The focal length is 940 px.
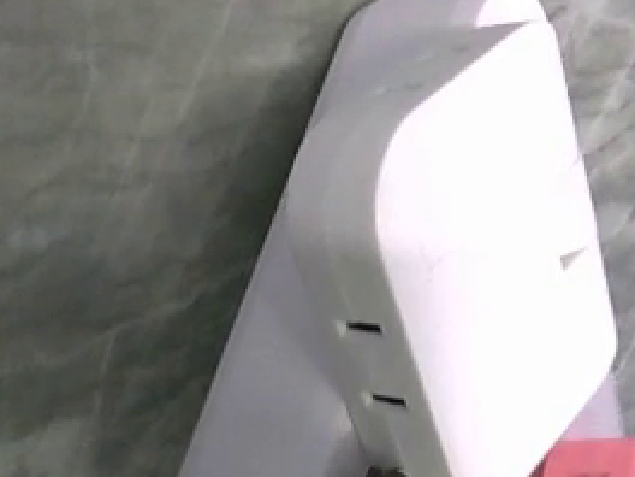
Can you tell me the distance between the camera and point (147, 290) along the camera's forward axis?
17.7 centimetres

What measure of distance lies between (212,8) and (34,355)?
68 millimetres

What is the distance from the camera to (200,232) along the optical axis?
0.182m

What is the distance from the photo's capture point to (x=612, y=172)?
0.878 feet

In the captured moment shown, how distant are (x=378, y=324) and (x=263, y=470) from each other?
1.28 inches

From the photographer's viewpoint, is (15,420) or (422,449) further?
(15,420)

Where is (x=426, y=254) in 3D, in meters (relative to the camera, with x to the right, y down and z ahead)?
(0.014, 0.002, 0.127)

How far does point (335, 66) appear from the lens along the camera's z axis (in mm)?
178

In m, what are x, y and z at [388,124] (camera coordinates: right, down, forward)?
(0.009, -0.014, 0.125)

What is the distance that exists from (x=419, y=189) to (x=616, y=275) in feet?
0.587

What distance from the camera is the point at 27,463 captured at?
17.0 cm

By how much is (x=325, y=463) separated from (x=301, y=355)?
0.017 m

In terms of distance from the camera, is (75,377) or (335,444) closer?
(335,444)

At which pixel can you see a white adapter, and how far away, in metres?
(482, 285), 0.136 metres

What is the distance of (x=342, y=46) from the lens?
0.589 ft

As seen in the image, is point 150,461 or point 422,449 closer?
point 422,449

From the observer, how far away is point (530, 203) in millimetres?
144

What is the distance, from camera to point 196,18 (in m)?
0.167
